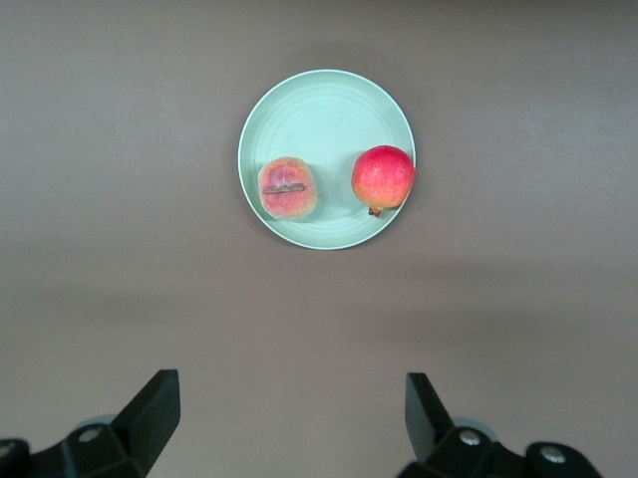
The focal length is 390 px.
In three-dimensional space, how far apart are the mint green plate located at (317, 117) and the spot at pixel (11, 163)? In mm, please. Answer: roughly 420 mm
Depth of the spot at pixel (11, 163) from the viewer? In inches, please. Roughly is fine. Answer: roughly 20 in
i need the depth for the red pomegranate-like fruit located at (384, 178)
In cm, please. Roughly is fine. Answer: roughly 45 cm
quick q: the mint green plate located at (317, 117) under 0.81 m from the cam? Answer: yes
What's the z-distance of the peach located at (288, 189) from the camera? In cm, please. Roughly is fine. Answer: roughly 44 cm
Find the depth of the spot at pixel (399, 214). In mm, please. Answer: roughly 521 mm
